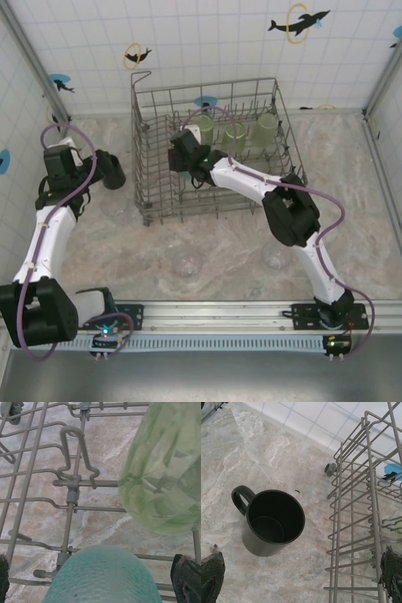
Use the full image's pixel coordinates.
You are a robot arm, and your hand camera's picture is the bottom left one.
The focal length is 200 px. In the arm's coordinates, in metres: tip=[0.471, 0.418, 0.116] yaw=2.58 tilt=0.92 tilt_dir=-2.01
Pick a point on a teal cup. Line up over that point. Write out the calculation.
Teal cup: pixel (100, 581)
Going straight down, the gripper lands at: (89, 566)
Gap right in the image ≈ 0.008 m
Gap up in the image ≈ -0.008 m
Image right, in the arm's axes = (cos(yaw), sin(yaw)) = (cos(2.58), sin(2.58)) = (-0.846, 0.533)
Image up, in the arm's axes = (-sin(yaw), cos(yaw)) = (-0.533, -0.846)
Move = gap right · image right + gap up · image up = 0.008 · (-0.846, 0.533) + (-0.008) · (-0.533, -0.846) = (-0.003, 0.011) m
Target = tip + move = (0.471, 0.418) + (-0.003, 0.011) = (0.468, 0.429) m
Distance to move = √((-0.003)² + 0.011²) = 0.011 m
Lined up already (within 0.02 m)? 0.011 < 0.02, so yes
